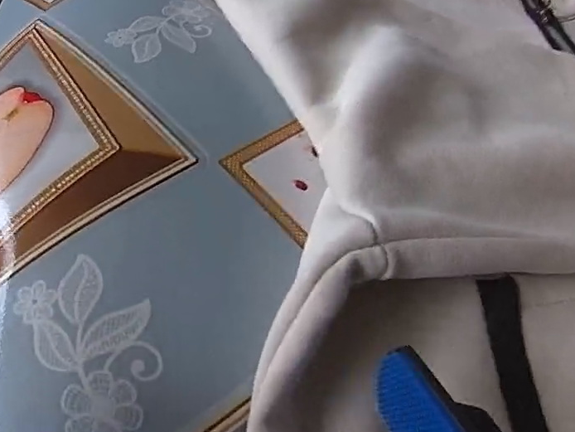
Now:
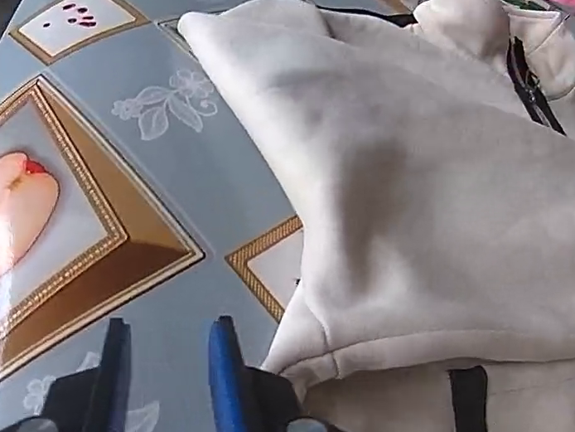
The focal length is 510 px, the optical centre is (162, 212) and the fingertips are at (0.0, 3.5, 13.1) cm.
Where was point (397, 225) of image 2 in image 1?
[421, 137]
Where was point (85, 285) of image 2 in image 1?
[77, 193]
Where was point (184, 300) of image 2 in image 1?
[177, 200]
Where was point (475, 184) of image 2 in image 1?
[493, 101]
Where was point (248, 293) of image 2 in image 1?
[245, 194]
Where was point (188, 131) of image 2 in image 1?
[181, 52]
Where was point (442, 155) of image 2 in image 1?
[456, 73]
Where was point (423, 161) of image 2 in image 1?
[437, 79]
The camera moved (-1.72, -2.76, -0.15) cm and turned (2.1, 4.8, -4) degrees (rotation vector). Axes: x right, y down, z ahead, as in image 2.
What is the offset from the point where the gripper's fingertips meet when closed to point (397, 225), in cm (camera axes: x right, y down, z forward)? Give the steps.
In image 1: (421, 137)
Lens distortion: too large to triangulate
Depth by eye ≈ 18.9 cm
Right of the camera ≈ 9.4 cm
Down from the camera ≈ 0.5 cm
Offset = (right, down, depth) - fingertips = (9.4, 0.5, 18.9) - (0.0, 3.5, 13.1) = (9.4, -3.0, 5.8) cm
Is that point where the fingertips would close? no
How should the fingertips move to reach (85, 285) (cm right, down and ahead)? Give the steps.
In image 1: (77, 193)
Lens distortion: small
With the camera's turn undone = (77, 193) rotated by (-2.1, -4.8, 4) degrees = (33, 204)
Shift in y = 204 - 285 = -81 px
Pixels from centre = 204 - 212 = -8 px
Depth = (focal length × move down - pixels from centre × move ahead) / shift = (510 × (-2.76) - (-8) × (-0.15)) / (-81) = (-1407.6 - 1.2) / (-81) = -1408.8 / (-81) = 17.4 cm
Right of the camera = (x - centre x) × depth / focal length = (85 - 162) × 17.4 / 510 = -2.6 cm
Down from the camera = (y - centre y) × depth / focal length = (285 - 212) × 17.4 / 510 = 2.5 cm
Offset = (right, down, depth) - fingertips = (-2.6, 2.5, 17.4) - (0.0, 3.5, 13.1) = (-2.6, -1.0, 4.3) cm
Is that point where the fingertips would close? no
